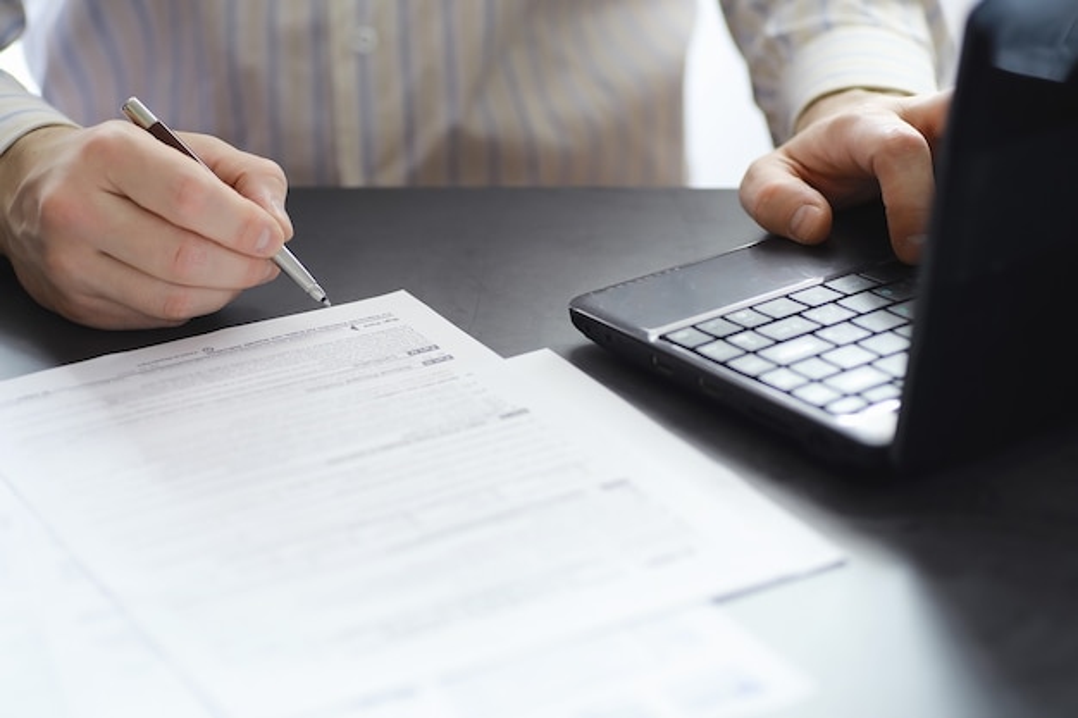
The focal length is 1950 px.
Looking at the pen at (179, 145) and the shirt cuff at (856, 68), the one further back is the shirt cuff.
